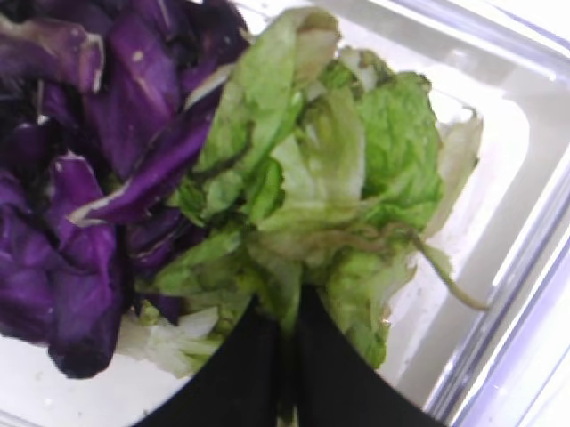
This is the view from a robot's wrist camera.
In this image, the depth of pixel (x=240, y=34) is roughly 11.8 cm.
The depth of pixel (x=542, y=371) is 15.9 cm.
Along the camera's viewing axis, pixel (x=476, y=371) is 15.9 cm out.
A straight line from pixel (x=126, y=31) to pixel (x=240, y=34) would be 2.9 cm long.
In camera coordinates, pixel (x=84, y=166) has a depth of 11.9 cm.
